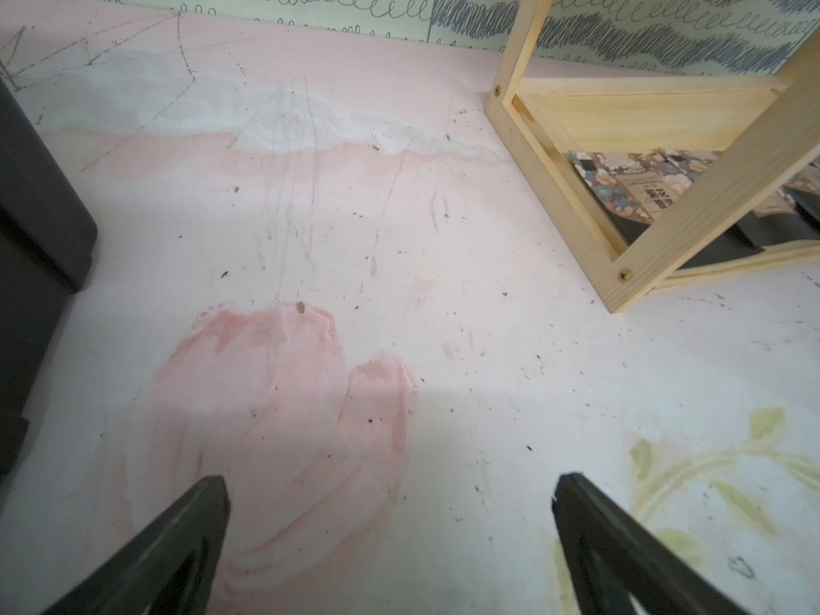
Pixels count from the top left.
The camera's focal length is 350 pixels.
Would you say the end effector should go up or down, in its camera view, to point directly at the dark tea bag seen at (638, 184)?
Up

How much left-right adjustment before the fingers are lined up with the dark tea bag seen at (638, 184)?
14.8 cm to the right

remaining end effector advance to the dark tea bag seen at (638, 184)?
15.0 cm

